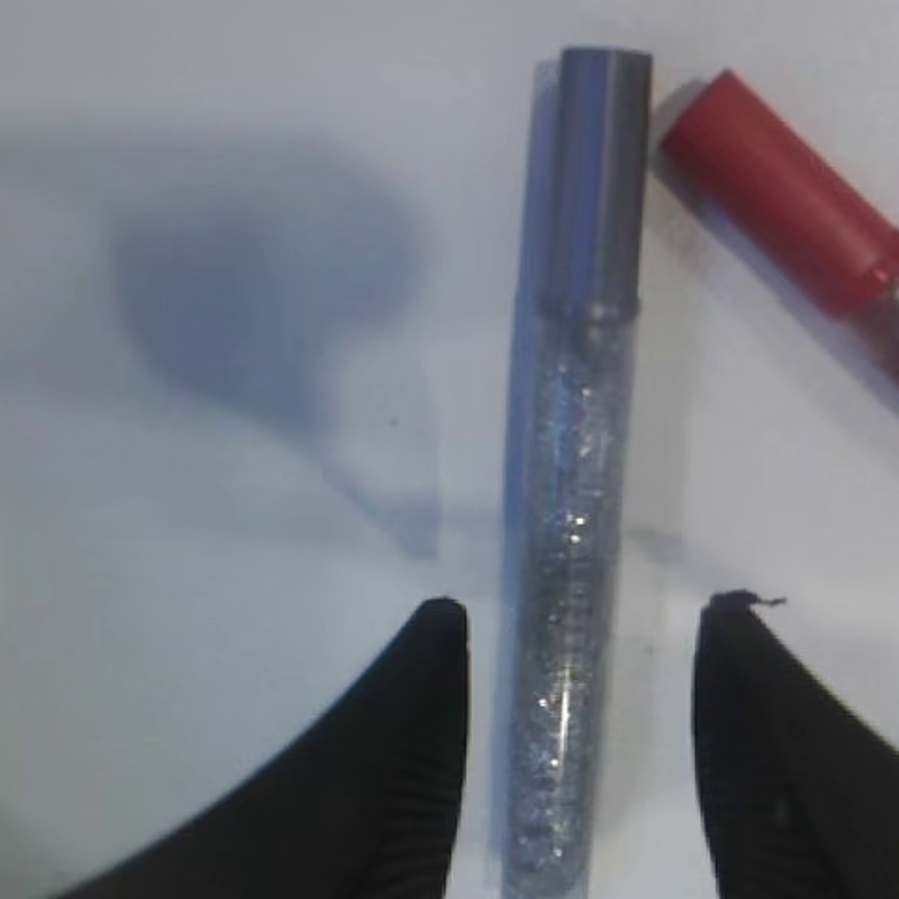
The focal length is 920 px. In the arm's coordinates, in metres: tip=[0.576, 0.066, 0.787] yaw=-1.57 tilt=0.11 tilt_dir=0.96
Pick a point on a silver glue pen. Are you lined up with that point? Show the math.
Silver glue pen: at (574, 506)
Going straight down, the gripper lands at: (588, 612)
Gap right in the picture ≈ -0.002 m
Gap up in the picture ≈ 0.016 m
Picture right, in the arm's axes = (cos(yaw), sin(yaw)) = (cos(-1.57), sin(-1.57)) = (0.001, -1.000)
Picture up, in the arm's axes = (-sin(yaw), cos(yaw)) = (1.000, 0.001)
Move = gap right × picture right + gap up × picture up = -0.002 × (0.001, -1.000) + 0.016 × (1.000, 0.001) = (0.016, 0.002) m
New position = tip + move = (0.576, 0.066) + (0.016, 0.002) = (0.592, 0.068) m
Distance to move = √(0.016² + 0.002²) = 0.016 m
Lined up (within 0.02 m)? 0.016 < 0.02, so yes
